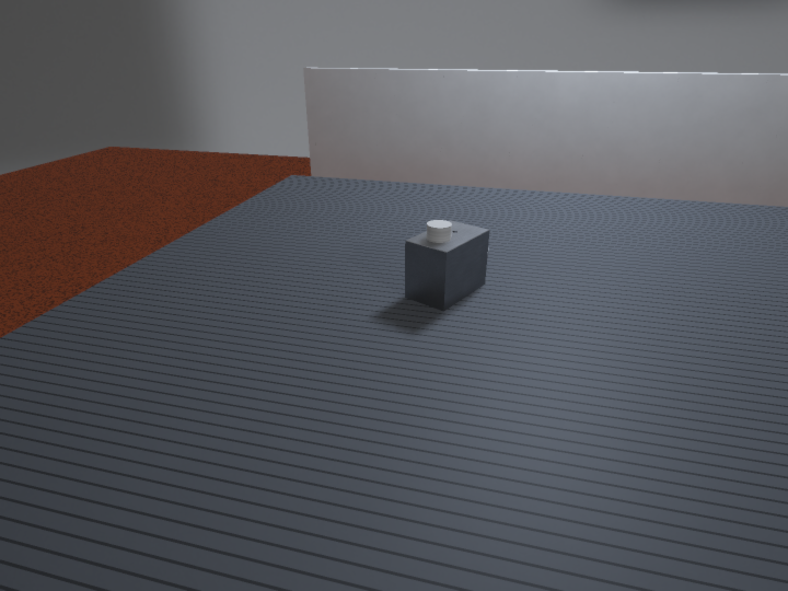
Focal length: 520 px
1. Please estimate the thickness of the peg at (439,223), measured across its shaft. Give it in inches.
0.9
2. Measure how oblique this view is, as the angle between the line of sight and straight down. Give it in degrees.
63
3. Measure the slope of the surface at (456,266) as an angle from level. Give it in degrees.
90
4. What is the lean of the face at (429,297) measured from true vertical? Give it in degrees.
0
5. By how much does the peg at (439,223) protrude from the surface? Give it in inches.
0.5
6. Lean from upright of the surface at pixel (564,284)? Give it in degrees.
90
